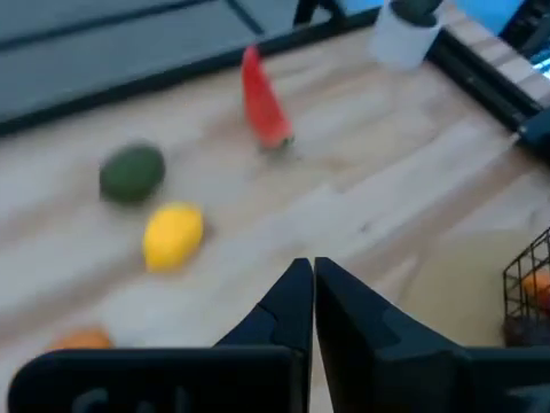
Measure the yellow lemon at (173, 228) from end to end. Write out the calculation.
Real size ~ 6.5 cm
Edge pixels: (173, 202), (173, 269)
Apparent size = 269 - 202 = 67 px
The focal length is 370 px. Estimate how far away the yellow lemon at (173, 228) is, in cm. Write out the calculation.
Depth = focal length * real size / apparent size = 370 * 6.5 / 67 = 35.9 cm
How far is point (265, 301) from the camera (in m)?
0.077
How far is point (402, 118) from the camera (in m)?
0.548
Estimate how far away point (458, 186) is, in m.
0.499
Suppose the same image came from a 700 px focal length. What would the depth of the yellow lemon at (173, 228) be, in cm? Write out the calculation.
Depth = focal length * real size / apparent size = 700 * 6.5 / 67 = 67.9 cm
